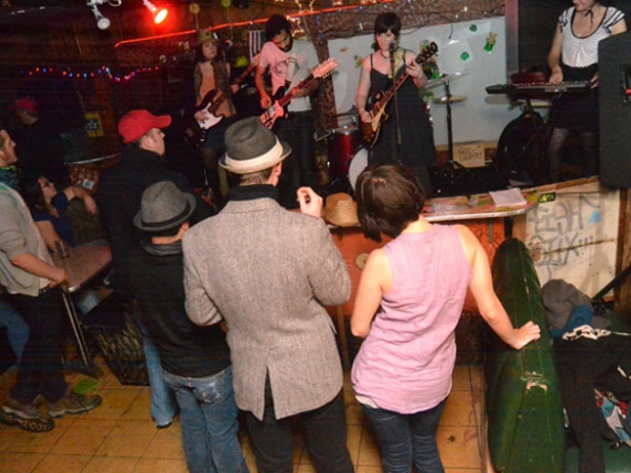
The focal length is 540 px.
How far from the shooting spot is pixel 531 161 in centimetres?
570

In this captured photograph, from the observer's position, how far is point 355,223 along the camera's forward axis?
126 inches

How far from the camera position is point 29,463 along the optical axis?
324 cm

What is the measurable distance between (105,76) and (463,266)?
6888 mm

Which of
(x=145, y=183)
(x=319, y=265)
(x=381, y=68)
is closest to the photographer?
(x=319, y=265)

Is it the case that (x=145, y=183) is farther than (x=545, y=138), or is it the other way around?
(x=545, y=138)

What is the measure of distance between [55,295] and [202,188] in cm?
373

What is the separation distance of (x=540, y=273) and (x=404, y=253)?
2417 mm

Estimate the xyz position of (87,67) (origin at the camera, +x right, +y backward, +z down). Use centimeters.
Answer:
(-306, -725, -227)

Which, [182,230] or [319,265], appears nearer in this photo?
[319,265]

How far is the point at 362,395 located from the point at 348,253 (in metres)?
1.38

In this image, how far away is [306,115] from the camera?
570 cm

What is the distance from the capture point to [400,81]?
447 centimetres

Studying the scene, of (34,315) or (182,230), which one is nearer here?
(182,230)

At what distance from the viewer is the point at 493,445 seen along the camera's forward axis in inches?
86.9

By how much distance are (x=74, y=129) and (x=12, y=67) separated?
1.00 m

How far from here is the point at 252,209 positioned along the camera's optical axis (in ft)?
6.00

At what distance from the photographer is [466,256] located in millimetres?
1892

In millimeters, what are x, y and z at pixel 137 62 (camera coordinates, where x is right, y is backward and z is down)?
(-2494, -7539, -2436)

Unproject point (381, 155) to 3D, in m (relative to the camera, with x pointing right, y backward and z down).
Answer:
(0.59, -4.86, -0.74)

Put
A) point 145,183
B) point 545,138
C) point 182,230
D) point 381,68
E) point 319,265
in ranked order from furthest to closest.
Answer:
point 545,138, point 381,68, point 145,183, point 182,230, point 319,265

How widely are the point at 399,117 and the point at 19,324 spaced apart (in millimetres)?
3251

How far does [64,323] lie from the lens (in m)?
4.44
